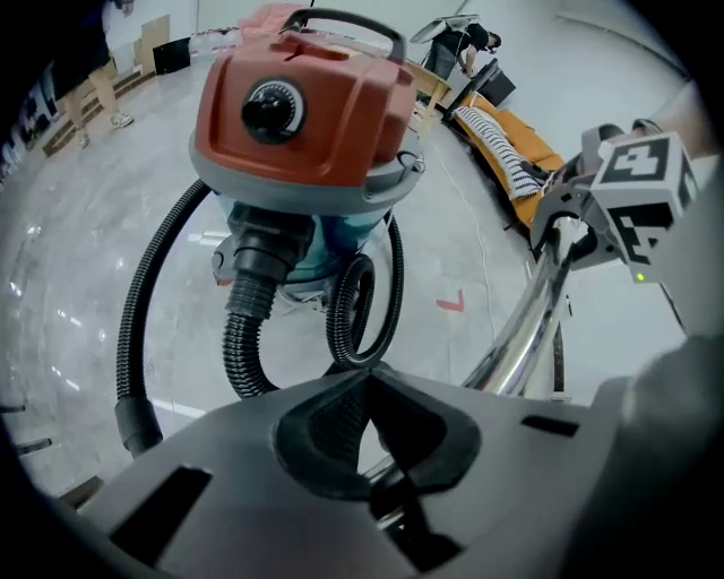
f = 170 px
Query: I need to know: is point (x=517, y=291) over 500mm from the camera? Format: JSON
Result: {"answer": true}
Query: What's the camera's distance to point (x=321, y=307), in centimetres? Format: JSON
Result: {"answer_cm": 41.8}
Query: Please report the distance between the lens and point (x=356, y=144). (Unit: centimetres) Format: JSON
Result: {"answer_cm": 10.5}
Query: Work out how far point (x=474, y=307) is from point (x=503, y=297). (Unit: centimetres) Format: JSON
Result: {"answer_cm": 30.0}
